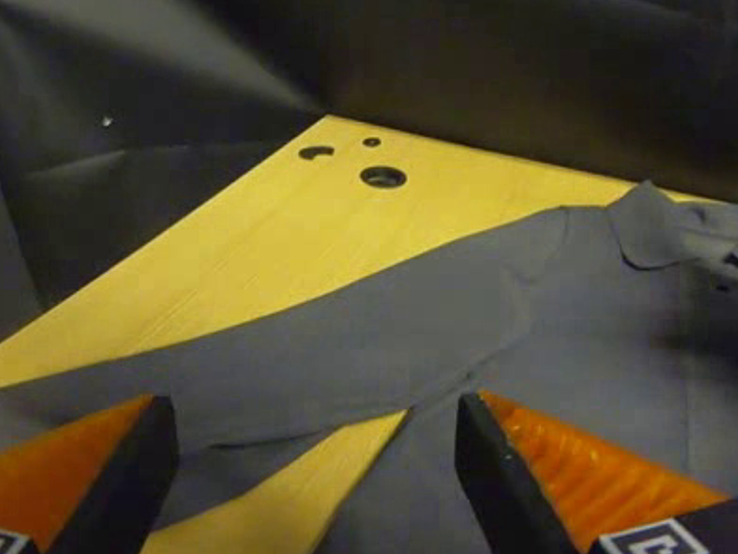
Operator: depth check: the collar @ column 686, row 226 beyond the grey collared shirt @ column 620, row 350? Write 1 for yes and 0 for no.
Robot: 1
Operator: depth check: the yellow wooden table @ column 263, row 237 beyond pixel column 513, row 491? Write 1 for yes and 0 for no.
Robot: 1
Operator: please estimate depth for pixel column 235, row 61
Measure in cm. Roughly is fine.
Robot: Approximately 72 centimeters
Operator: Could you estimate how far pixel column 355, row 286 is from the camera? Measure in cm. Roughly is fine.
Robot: Approximately 51 centimeters
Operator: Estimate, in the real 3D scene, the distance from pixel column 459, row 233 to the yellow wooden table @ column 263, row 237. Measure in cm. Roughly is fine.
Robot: Approximately 19 centimeters
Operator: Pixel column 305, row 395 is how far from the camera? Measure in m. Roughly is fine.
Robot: Approximately 0.41 meters
